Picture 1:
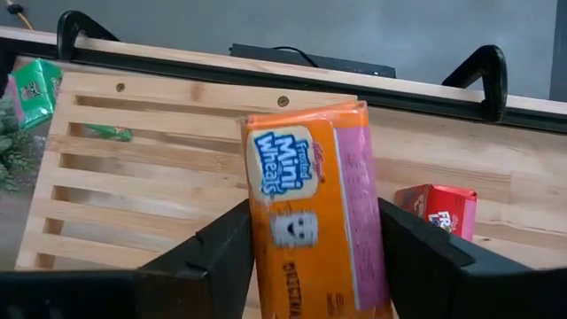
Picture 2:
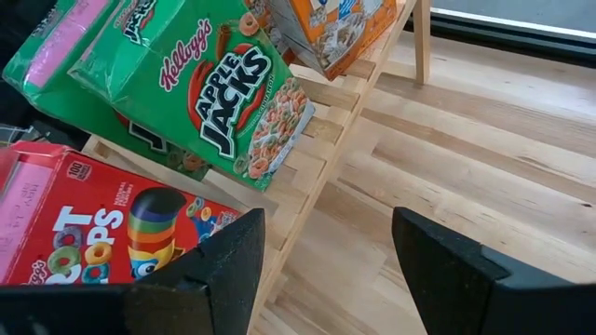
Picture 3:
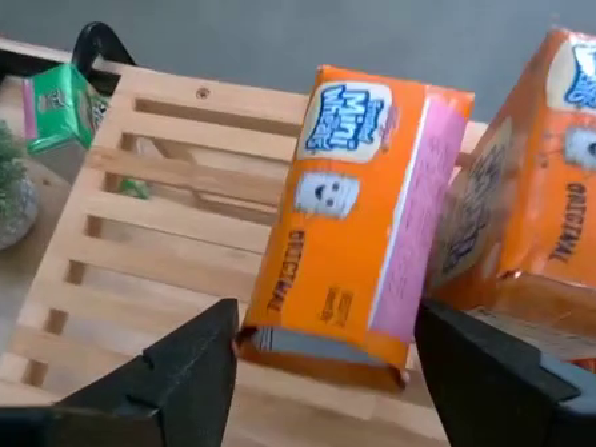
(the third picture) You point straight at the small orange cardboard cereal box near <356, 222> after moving 0.2in right and 1.0in up.
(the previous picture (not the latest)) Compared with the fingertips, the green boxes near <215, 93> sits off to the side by 2.2in left.
